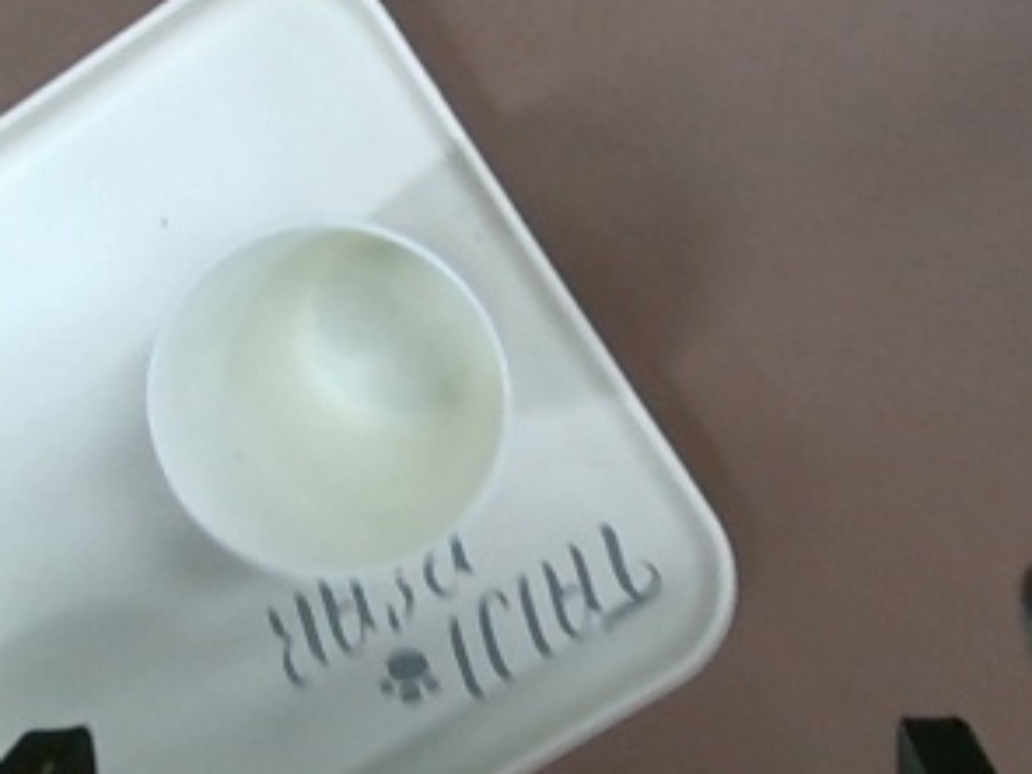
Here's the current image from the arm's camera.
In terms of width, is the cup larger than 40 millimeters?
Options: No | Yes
Yes
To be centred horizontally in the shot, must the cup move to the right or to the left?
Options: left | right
right
